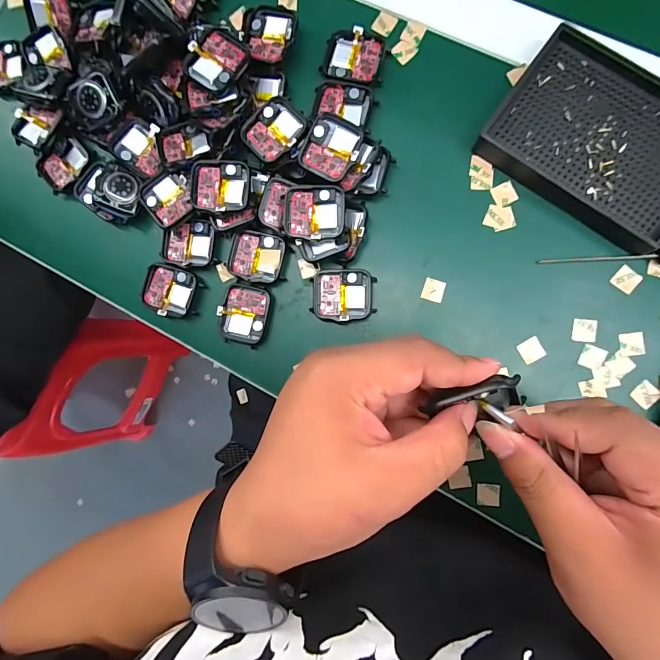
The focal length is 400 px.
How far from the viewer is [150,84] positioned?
293 mm

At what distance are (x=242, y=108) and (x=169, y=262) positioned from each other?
0.127 metres

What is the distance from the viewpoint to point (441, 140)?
11.55 inches

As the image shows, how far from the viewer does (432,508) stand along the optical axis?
0.314 m

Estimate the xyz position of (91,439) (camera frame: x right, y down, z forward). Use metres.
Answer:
(-0.549, 0.252, 0.923)

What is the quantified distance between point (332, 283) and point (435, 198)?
0.324ft

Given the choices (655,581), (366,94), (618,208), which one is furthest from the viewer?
(366,94)

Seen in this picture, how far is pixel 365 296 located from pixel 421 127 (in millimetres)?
132

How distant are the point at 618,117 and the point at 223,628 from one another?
38.3 centimetres

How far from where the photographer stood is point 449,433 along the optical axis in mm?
179

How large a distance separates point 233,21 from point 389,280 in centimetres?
24.0

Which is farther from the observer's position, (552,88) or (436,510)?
(436,510)

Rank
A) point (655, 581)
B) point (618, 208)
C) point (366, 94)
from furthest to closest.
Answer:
1. point (366, 94)
2. point (618, 208)
3. point (655, 581)

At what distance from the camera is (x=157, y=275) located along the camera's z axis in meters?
0.318

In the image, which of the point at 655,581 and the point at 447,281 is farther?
the point at 447,281

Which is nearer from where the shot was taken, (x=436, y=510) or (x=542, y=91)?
(x=542, y=91)

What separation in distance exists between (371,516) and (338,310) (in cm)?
16.0

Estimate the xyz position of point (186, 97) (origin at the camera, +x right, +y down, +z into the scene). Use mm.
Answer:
(-105, -170, 293)

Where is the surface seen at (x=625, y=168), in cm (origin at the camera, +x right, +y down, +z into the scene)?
(19.6, -10.7, 26.6)

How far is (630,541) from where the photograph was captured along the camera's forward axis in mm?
161

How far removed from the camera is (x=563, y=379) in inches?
11.08

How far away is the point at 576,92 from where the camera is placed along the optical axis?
10.66 inches

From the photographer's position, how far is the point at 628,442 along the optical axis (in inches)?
6.20
